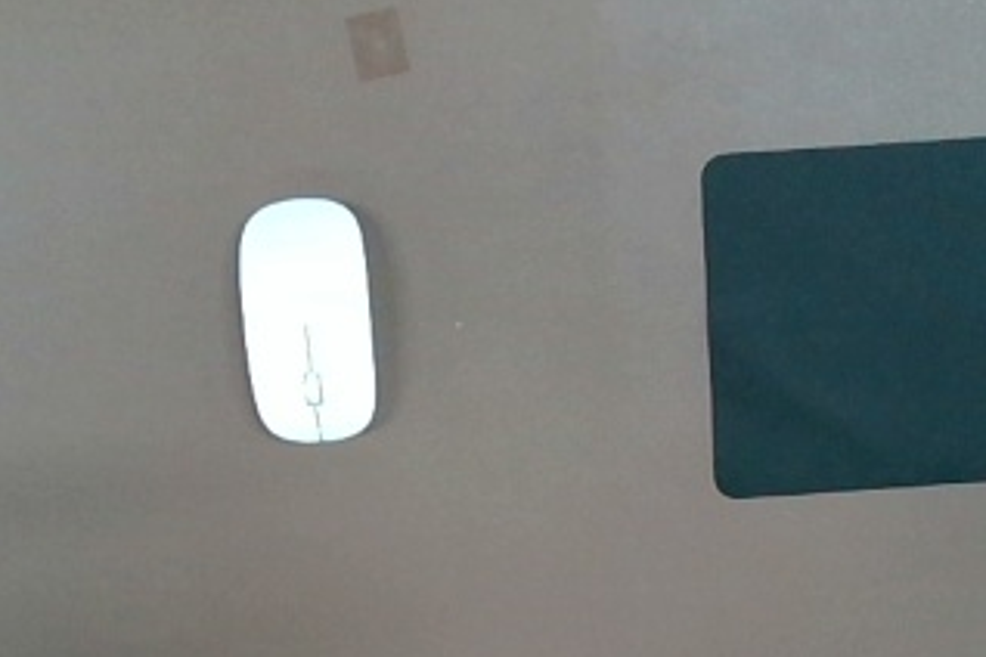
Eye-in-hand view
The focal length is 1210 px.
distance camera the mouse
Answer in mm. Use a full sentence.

Relative to the camera, the mouse sits at a depth of 557 mm.

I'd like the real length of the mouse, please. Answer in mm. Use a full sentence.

Judging from the image, the mouse is about 114 mm long.

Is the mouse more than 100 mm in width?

nope

